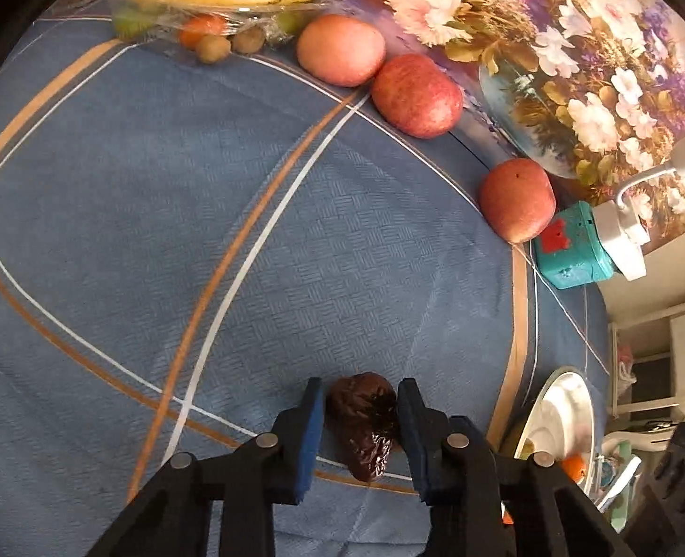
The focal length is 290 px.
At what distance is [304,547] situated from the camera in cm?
9.6

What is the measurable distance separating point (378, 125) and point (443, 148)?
78mm

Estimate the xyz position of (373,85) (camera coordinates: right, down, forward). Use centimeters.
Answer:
(2.3, -16.3, 20.3)

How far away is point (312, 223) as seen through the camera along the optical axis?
0.503 ft

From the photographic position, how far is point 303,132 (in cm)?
17.0

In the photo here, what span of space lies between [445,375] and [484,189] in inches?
6.63

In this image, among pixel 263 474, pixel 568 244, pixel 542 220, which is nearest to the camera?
pixel 263 474

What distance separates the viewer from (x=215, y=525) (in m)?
0.084

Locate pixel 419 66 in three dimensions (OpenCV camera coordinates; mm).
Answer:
(57, -170, 179)

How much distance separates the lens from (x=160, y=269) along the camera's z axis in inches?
4.42

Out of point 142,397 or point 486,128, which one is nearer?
point 142,397

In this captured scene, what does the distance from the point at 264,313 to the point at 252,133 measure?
10.8 centimetres

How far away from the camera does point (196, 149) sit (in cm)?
13.5

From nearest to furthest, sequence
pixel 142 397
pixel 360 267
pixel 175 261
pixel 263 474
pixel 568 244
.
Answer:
pixel 263 474, pixel 142 397, pixel 175 261, pixel 360 267, pixel 568 244

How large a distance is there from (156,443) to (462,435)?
119mm

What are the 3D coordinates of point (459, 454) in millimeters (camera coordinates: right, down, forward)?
(33, 49, 66)

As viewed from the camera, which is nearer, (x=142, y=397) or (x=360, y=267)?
(x=142, y=397)

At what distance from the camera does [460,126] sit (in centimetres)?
25.8

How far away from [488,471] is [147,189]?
179mm

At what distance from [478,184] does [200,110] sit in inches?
9.76

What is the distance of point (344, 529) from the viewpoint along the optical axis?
0.108m

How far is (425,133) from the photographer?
0.214 meters

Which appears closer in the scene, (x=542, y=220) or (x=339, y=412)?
(x=339, y=412)
